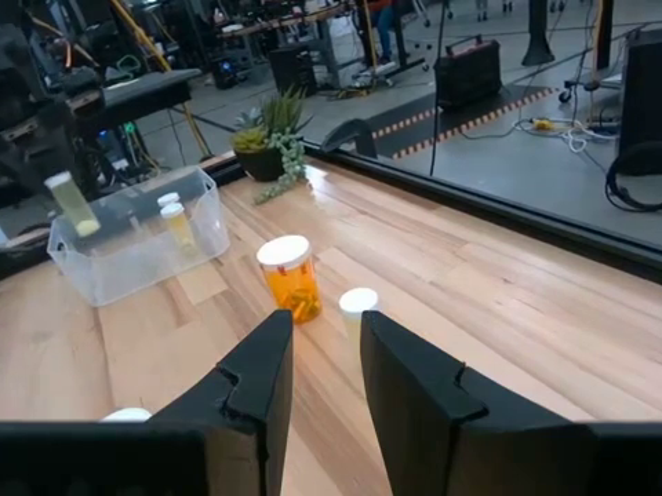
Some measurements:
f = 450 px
The white-capped amber medicine bottle seen at [284, 254]: how wide? roughly 1.6 inches
How long is the white-capped amber medicine bottle seen at [284, 254], measured along its longest visible side? roughly 3.1 inches
Estimate the distance from the camera to the white-capped amber medicine bottle seen at [284, 254]. roughly 14.7 inches
